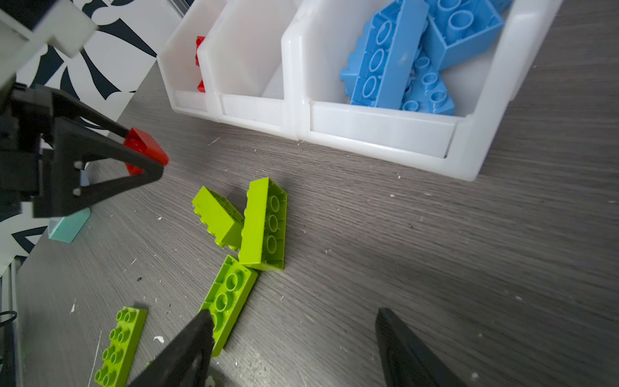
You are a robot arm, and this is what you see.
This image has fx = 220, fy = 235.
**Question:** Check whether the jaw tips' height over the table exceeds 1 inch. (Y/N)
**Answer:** Y

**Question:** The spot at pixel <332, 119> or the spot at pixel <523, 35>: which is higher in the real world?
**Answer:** the spot at pixel <523, 35>

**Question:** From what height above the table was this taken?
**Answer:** 6.1 inches

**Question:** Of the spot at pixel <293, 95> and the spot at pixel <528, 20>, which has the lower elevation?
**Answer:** the spot at pixel <293, 95>

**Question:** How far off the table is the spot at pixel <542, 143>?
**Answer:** 0.0 inches

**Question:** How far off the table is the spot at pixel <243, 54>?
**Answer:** 1.9 inches

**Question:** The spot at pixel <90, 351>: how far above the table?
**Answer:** 0.0 inches

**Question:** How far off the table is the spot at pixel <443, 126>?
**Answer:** 1.7 inches

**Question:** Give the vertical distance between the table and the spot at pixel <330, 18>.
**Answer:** 2.7 inches

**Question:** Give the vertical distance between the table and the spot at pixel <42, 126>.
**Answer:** 5.2 inches

